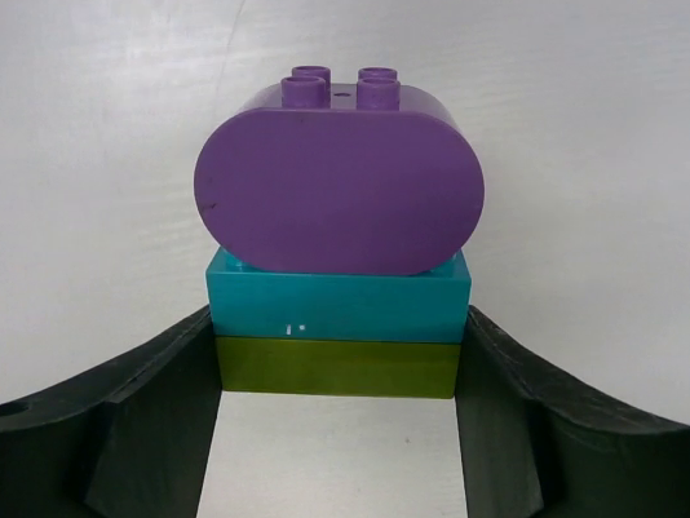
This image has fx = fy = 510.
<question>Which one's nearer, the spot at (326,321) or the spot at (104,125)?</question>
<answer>spot at (326,321)</answer>
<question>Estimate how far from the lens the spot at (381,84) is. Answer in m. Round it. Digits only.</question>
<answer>0.10</answer>
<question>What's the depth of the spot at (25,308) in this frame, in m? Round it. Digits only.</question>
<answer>0.23</answer>
